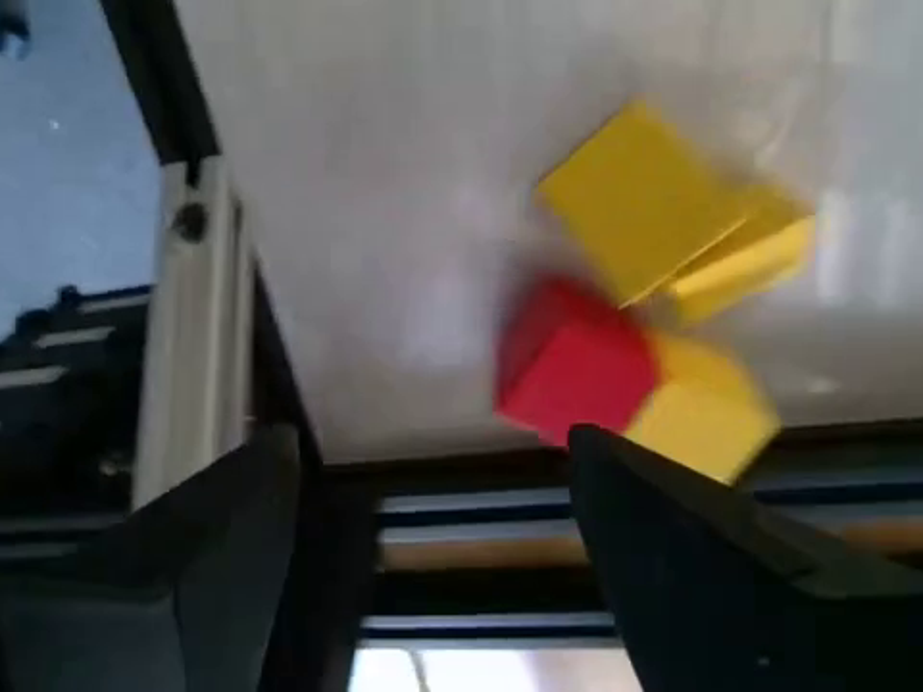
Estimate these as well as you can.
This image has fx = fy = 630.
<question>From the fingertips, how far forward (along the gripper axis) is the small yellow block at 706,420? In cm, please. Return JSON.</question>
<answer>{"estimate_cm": 4.9}</answer>
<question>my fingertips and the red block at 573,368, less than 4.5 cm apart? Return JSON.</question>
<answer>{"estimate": false}</answer>
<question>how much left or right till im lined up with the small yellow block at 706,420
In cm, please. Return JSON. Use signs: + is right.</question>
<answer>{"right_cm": 7.4}</answer>
